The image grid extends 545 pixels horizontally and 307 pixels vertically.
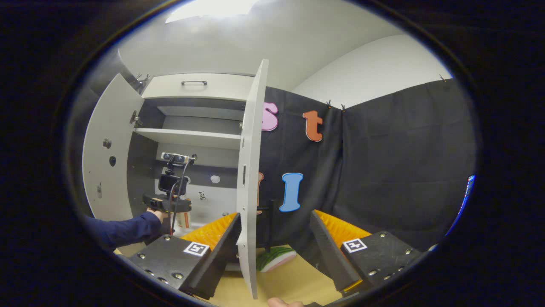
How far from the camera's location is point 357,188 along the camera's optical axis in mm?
818

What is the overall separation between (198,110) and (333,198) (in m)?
1.10

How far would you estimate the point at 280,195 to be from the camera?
2.818ft

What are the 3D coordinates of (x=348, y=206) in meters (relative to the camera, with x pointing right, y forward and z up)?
(0.553, 0.838, -0.418)

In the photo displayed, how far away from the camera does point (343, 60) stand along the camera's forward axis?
43.55 inches

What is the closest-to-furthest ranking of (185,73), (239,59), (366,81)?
(185,73), (366,81), (239,59)

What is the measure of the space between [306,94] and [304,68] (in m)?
0.47

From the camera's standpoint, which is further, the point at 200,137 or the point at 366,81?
the point at 366,81

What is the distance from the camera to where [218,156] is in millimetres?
691

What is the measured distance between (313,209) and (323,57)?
1.98m

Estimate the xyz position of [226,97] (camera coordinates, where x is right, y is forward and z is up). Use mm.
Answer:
(-171, 434, 244)

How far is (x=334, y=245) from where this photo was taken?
71 millimetres

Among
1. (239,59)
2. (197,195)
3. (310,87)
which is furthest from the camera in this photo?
(310,87)

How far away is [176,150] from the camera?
606 millimetres

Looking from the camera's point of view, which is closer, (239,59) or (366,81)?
(366,81)

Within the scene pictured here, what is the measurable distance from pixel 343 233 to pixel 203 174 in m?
0.72

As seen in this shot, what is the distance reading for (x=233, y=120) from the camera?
662mm

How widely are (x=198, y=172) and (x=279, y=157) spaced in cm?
49.4

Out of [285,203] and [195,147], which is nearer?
[195,147]

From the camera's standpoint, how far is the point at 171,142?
53.9cm

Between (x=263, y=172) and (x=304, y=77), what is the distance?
1.84 m

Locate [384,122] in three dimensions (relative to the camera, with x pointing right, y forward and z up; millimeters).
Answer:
(759, 680, 261)

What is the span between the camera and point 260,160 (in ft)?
2.66
